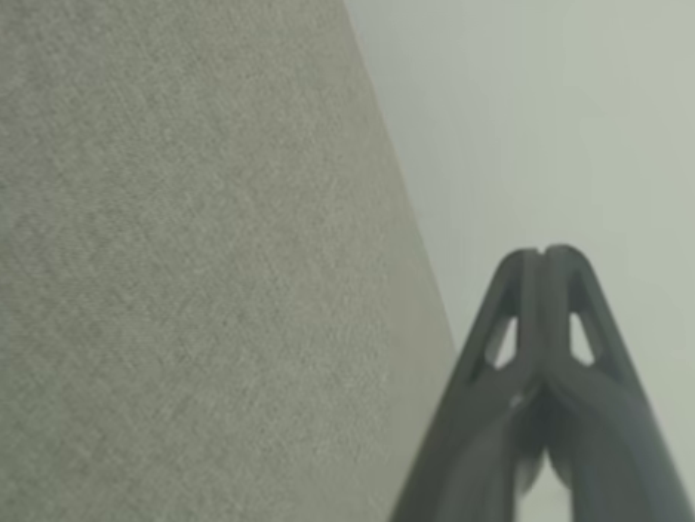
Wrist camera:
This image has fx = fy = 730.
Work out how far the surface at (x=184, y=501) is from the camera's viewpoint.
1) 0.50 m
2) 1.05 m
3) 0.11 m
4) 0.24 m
4
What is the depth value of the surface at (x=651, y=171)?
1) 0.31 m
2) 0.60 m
2
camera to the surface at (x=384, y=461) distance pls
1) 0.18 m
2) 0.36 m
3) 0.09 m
2
